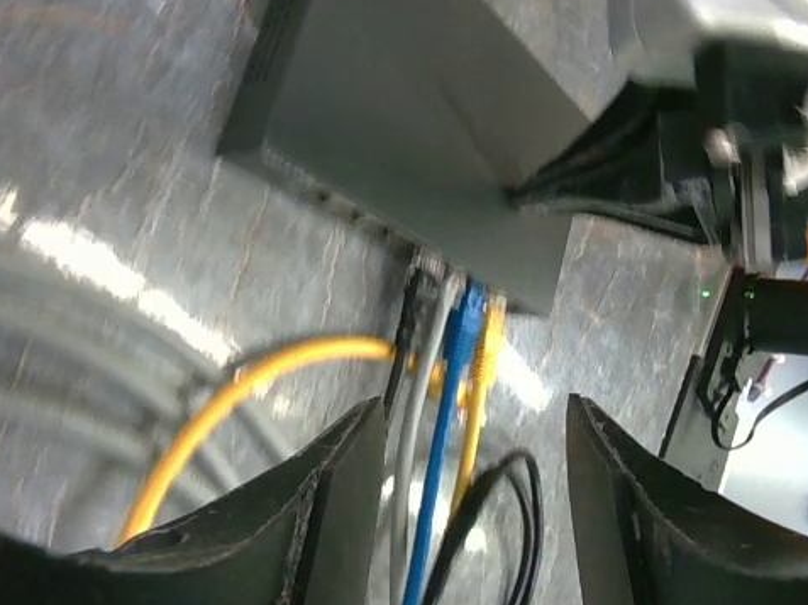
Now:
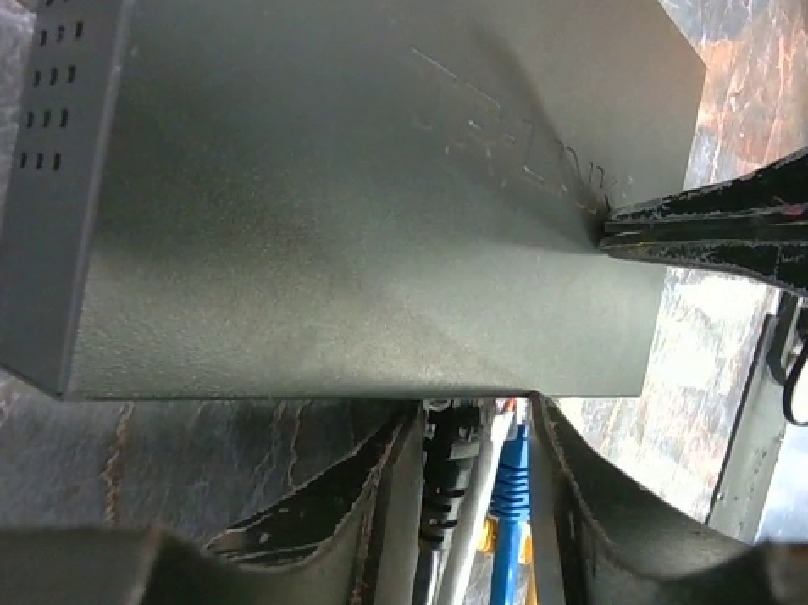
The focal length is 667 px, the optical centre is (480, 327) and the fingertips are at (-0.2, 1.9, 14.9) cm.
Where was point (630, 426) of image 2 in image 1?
[559, 377]
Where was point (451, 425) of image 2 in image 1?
[419, 275]
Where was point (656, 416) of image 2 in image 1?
[583, 383]
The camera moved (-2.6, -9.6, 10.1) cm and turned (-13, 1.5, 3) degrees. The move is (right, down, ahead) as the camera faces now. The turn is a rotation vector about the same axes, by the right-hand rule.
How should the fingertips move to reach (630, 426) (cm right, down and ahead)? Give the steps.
Match in image 1: (559, 377)
Lens distortion: small
Without the rotation = (559, 377) rotated by (13, -1.5, -3) degrees = (540, 221)
Shift in y = 221 − 426 = -205 px
Pixels from centre = 221 − 327 = -106 px
Depth = (focal length × move down − pixels from centre × move ahead) / shift = (667 × (-9.6) − (-106) × 10.1) / (-205) = (-6403.2 − (-1070.6)) / (-205) = -5332.6 / (-205) = 26.0 cm
Right of the camera = (x − centre x) × depth / focal length = (630 − 480) × 26.0 / 667 = 5.8 cm
Down from the camera = (y − centre y) × depth / focal length = (426 − 327) × 26.0 / 667 = 3.9 cm
From the fingertips = (right, down, depth) − fingertips = (5.8, 3.9, 26.0) − (-0.2, 1.9, 14.9) = (6.0, 2.0, 11.1) cm
Between the fingers? no
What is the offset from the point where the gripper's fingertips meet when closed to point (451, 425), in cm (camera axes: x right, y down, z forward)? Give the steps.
Match in image 1: (419, 275)
Lens distortion: small
Without the rotation = (419, 275) rotated by (13, -1.5, -3) degrees = (391, 121)
Shift in y = 121 − 425 = -304 px
Pixels from centre = 121 − 327 = -206 px
Depth = (focal length × move down − pixels from centre × move ahead) / shift = (667 × (-9.6) − (-206) × 10.1) / (-304) = (-6403.2 − (-2080.6)) / (-304) = -4322.6 / (-304) = 14.2 cm
Right of the camera = (x − centre x) × depth / focal length = (451 − 480) × 14.2 / 667 = -0.6 cm
Down from the camera = (y − centre y) × depth / focal length = (425 − 327) × 14.2 / 667 = 2.1 cm
From the fingertips = (right, down, depth) − fingertips = (-0.6, 2.1, 14.2) − (-0.2, 1.9, 14.9) = (-0.4, 0.2, -0.7) cm
Between the fingers? yes
